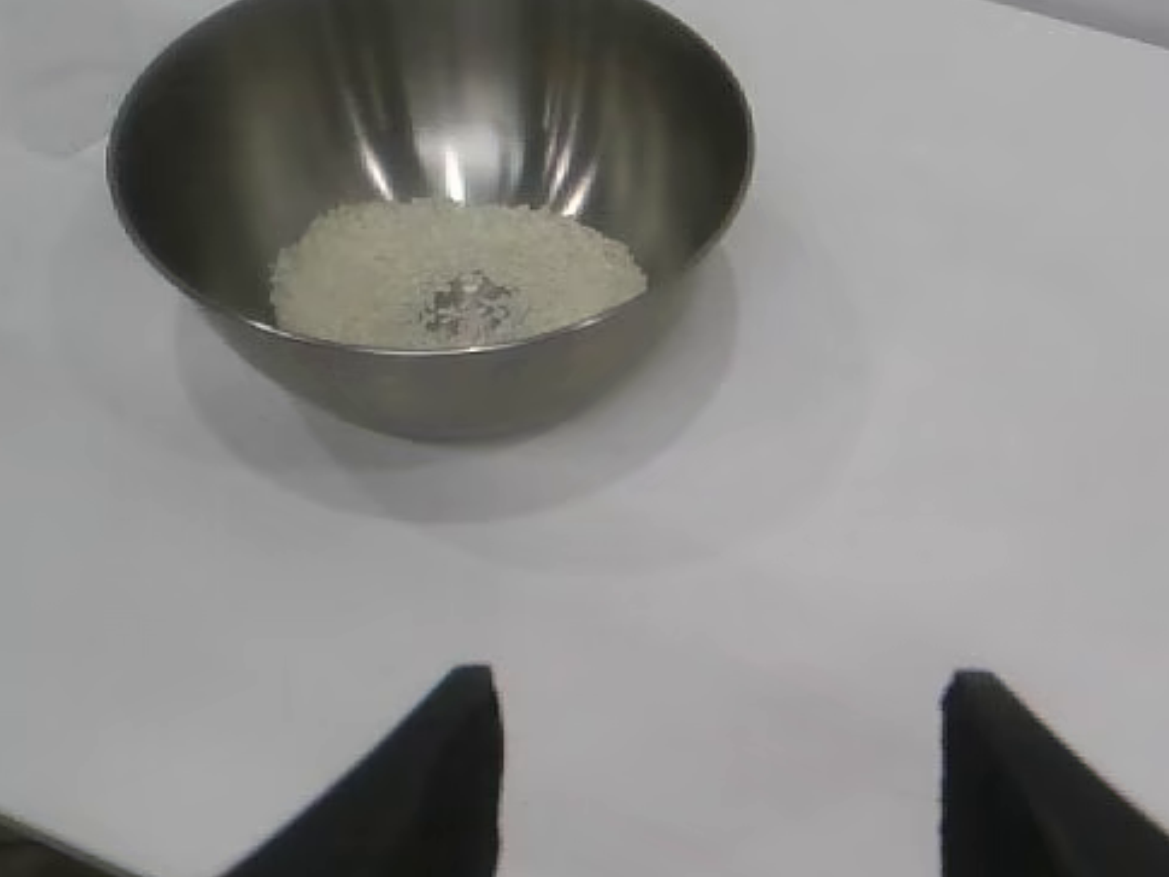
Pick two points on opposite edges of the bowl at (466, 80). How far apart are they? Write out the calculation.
Actual size ≈ 20.5 cm
Edge pixels: (183, 35), (676, 313)
Size in the image = sqrt((676 - 183)^2 + (313 - 35)^2) = 566 px
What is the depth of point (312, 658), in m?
0.38
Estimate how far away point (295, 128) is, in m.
0.48
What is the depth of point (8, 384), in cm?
43.9
